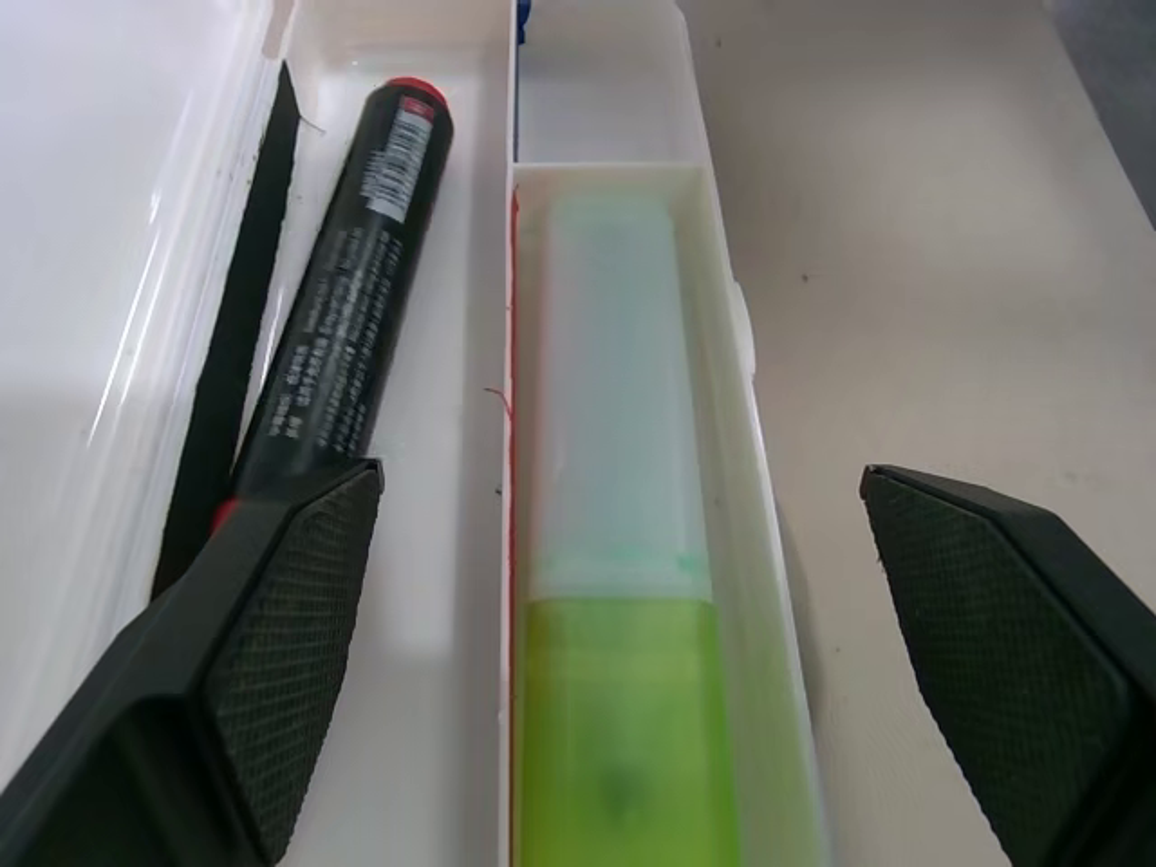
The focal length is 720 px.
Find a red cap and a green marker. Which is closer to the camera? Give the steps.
Red cap: pixel (427, 89), depth ≈ 15.0 cm
Green marker: pixel (627, 781), depth ≈ 9.2 cm
Compare the depths: 9.2 < 15.0
Answer: green marker
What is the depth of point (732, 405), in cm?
12.6
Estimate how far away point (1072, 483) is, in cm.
12.8
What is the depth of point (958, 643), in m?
0.079
